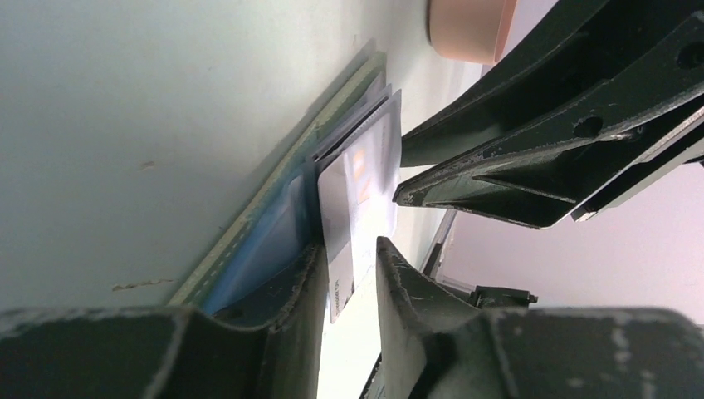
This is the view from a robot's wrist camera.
Work out how far the spot at pixel (590, 36) is from the camera's viewpoint. Roughly is fine.
6 inches
camera to the spot at pixel (130, 224) distance pls
Roughly is fine.
3 inches
Need to know if the spot at pixel (54, 164) is further from the camera than the spot at pixel (617, 226). Write 1 for yes and 0 for no.
0
Q: distance between the spot at pixel (617, 226) and the spot at pixel (130, 224)? Roughly is fine.
31 inches
Which is closer: the spot at pixel (144, 27), the spot at pixel (643, 105)?
the spot at pixel (144, 27)
How far back from the lens is the spot at pixel (144, 280)? Roughly is fine.
3 inches
